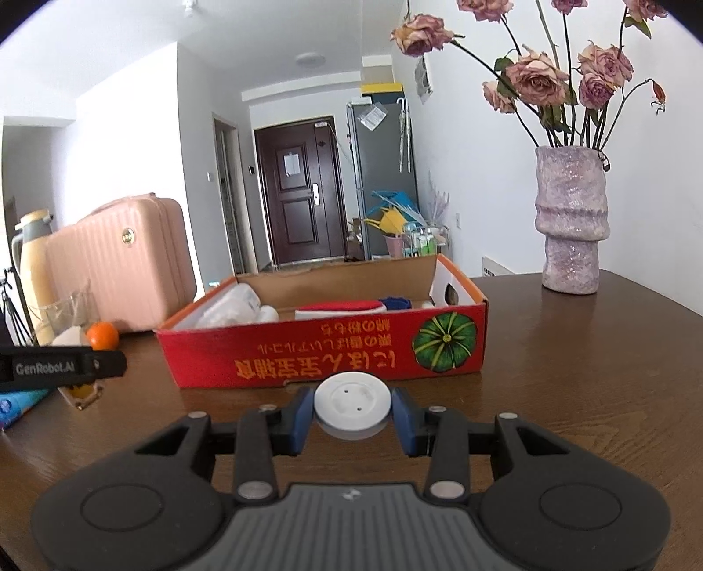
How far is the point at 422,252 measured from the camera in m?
1.864

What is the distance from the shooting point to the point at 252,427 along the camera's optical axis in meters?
0.082

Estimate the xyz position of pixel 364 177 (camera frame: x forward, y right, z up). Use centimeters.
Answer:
(280.6, 10.6, 128.0)

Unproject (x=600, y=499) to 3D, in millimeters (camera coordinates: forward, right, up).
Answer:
(43, 48, -36)

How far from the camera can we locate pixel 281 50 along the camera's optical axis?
2.585 metres

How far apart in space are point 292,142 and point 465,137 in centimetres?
354.0

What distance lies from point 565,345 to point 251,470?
1.174 feet

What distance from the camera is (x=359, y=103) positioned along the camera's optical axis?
99.35 inches

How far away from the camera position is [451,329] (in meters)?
0.274

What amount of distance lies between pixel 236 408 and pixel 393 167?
2911 mm

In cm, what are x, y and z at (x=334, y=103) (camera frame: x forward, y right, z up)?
(391.7, -26.5, 301.8)

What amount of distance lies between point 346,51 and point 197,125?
1.889 metres

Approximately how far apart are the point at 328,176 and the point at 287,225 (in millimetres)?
940

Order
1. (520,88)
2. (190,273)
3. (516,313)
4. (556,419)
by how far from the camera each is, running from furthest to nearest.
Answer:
(190,273) > (516,313) > (520,88) > (556,419)

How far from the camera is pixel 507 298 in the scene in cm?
46.6

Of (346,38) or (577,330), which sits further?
(346,38)

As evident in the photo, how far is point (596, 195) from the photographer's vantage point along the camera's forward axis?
370mm

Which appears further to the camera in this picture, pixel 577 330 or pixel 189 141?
pixel 189 141

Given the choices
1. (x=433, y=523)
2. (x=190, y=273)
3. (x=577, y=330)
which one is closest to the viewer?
(x=433, y=523)

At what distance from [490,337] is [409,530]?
0.345m

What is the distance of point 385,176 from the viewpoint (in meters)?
2.799

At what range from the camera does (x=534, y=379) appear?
10.43 inches

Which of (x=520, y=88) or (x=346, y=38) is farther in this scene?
(x=346, y=38)
